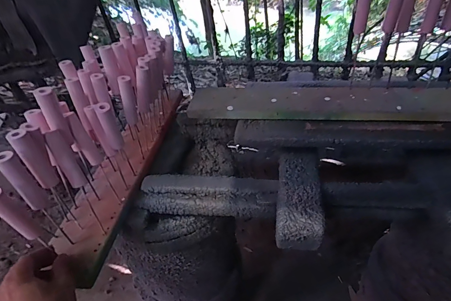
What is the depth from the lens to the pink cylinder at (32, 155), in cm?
36.0
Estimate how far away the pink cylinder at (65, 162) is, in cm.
39.1
